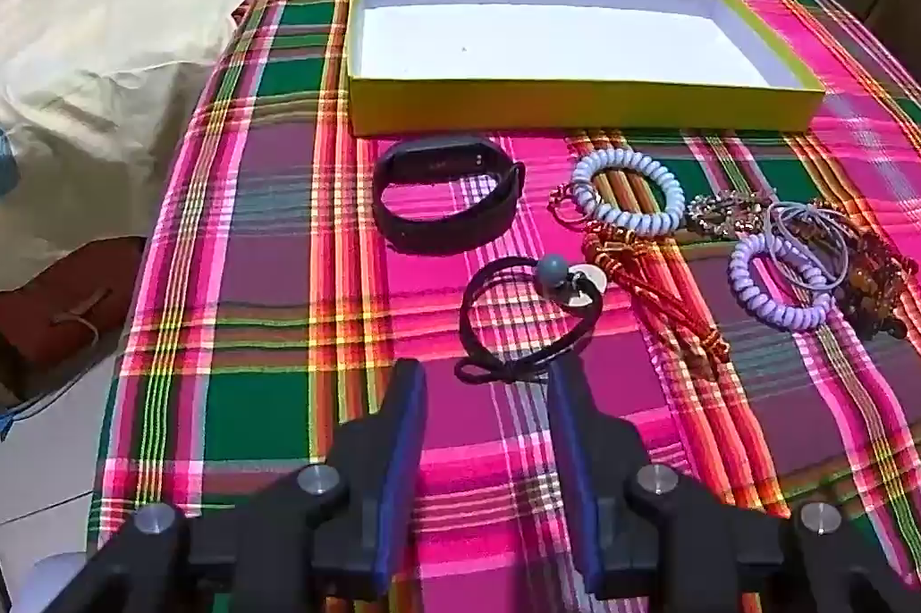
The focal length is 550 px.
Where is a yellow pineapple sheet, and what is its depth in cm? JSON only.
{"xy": [27, 139], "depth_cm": 39.4}
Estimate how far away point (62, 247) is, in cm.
49.5
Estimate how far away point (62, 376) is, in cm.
64.4
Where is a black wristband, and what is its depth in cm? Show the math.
Position in the image: (425, 160)
Edge pixels: (373, 195), (519, 195)
Apparent size = 519 - 373 = 146 px
Physical size ~ 6.6 cm
Depth = focal length * physical size / apparent size = 550 * 6.6 / 146 = 24.9 cm
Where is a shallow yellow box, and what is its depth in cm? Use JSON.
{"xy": [459, 43], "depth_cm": 33.0}
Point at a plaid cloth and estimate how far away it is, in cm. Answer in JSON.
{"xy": [275, 309], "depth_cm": 19.8}
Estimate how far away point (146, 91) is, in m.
0.448
